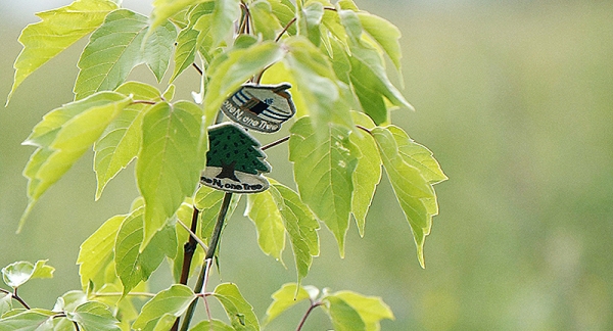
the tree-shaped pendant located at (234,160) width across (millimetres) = 42
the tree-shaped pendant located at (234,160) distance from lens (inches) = 21.7
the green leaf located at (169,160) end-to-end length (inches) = 3.0
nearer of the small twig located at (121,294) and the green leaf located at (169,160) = green leaf
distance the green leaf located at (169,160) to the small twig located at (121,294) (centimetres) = 21.3
